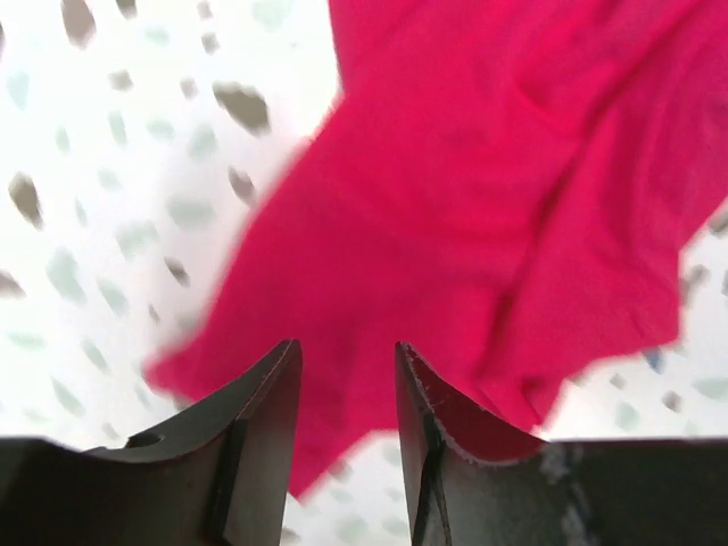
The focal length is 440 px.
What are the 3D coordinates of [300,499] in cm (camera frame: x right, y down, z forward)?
(-3.6, 11.5, 22.6)

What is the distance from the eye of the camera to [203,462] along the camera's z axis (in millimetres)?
59

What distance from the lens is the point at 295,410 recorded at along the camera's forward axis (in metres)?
0.134

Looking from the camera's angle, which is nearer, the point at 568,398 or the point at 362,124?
the point at 362,124

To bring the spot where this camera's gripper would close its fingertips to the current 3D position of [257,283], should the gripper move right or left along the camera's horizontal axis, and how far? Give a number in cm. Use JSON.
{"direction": "left", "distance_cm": 3.8}

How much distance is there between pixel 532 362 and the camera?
194 millimetres

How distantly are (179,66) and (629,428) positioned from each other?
0.903 feet

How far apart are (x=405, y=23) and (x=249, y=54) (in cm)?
6.4

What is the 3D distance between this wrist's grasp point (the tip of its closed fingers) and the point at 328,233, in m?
0.054

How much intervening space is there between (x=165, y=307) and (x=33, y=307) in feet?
0.188

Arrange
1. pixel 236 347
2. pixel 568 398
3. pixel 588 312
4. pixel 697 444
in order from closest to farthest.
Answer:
pixel 697 444, pixel 236 347, pixel 588 312, pixel 568 398

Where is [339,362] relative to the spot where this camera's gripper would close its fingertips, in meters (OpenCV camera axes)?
(-0.006, 0.014, 0.052)

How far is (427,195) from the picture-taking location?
0.185 meters

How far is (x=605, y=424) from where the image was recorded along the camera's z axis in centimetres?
23.0

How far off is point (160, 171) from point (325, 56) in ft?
0.274

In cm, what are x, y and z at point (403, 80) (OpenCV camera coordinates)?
(1.3, -7.9, 17.7)

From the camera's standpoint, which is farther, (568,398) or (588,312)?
(568,398)

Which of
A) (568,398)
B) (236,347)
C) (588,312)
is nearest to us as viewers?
(236,347)

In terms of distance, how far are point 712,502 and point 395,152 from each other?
0.538 feet

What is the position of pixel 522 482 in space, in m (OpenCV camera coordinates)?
(0.013, 0.018, 0.039)

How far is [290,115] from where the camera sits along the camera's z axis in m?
0.184

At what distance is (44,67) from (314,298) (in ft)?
0.460

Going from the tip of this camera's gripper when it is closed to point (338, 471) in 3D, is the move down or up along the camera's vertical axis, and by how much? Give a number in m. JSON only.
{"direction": "down", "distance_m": 0.075}

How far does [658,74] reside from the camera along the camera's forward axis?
17.9cm

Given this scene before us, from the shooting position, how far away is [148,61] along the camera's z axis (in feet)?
0.576

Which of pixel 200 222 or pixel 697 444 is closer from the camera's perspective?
pixel 697 444

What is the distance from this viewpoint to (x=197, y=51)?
0.176 meters
